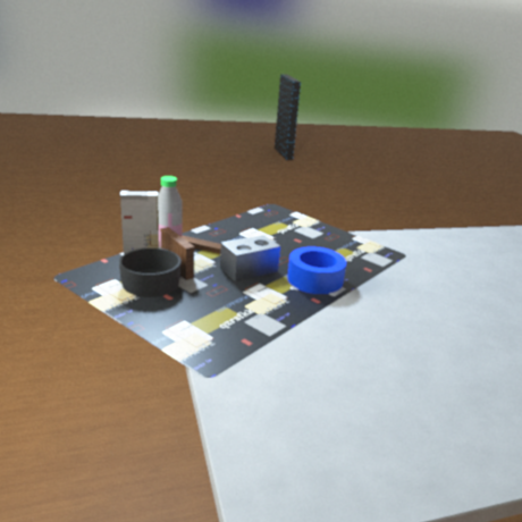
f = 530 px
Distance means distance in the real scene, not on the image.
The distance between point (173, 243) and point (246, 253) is 14.5 centimetres.
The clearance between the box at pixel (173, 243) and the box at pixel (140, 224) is 1.1 centimetres.
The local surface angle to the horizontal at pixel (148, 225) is 90 deg.
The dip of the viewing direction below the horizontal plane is 27 deg.
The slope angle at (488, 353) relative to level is 0 deg.
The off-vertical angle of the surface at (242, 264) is 0 deg.
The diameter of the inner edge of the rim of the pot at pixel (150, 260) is 10.3 centimetres.
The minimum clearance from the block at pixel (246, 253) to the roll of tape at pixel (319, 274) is 2.4 centimetres.
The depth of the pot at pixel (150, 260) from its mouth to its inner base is 4.5 centimetres.
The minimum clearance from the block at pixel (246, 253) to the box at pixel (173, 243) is 6.6 centimetres.
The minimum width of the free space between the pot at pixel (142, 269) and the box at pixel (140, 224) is 0.7 centimetres.
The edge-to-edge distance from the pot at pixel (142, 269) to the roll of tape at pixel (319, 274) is 21.2 centimetres.
